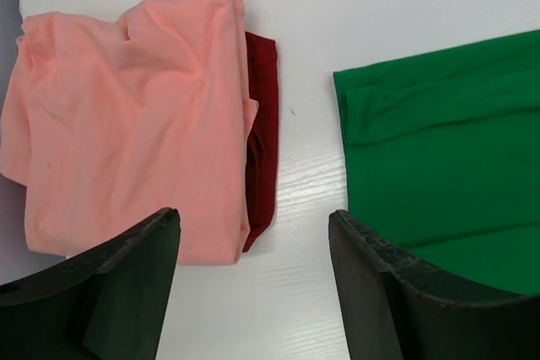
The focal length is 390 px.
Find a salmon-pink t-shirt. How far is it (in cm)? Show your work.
Pixel: (126, 118)
Edges: (1, 121), (277, 121)
Apparent size = 277 - 1 = 276 px
Physical size ≈ 27.7 cm
Distance from the camera = focal length * physical size / apparent size = 390 * 27.7 / 276 = 39.1 cm
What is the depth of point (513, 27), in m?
0.321
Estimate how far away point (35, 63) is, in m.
0.379
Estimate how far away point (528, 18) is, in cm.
31.8
